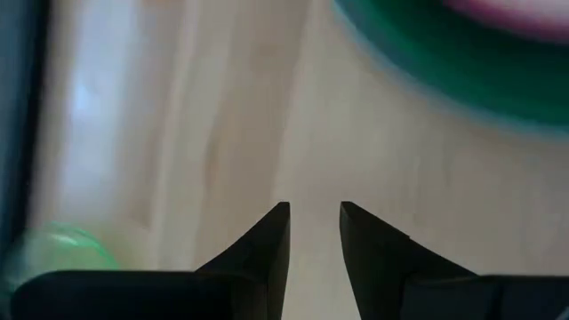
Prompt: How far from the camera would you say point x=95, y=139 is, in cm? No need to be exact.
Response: Estimated at 24 cm.

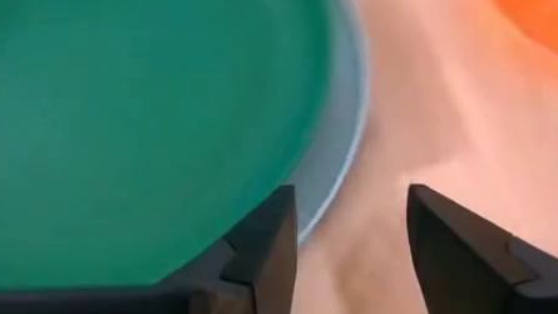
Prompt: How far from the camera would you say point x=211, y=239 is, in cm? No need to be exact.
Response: Estimated at 18 cm.

